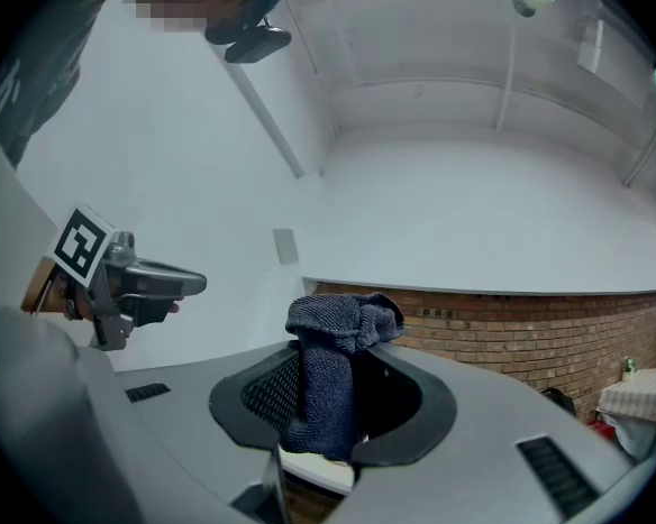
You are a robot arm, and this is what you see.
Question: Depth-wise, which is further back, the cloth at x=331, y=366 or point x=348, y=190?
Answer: point x=348, y=190

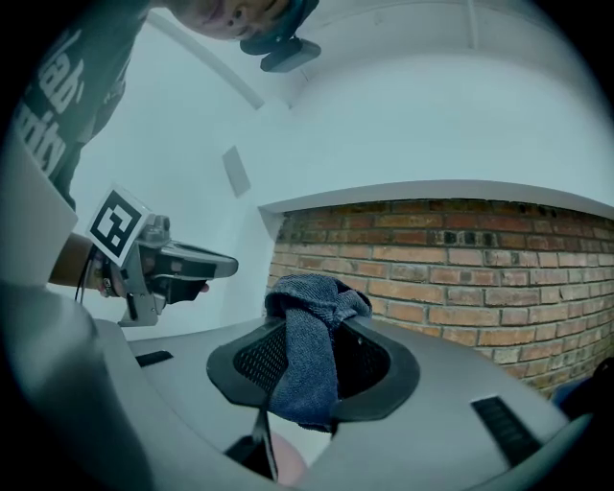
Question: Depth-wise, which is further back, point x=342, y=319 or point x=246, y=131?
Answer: point x=246, y=131

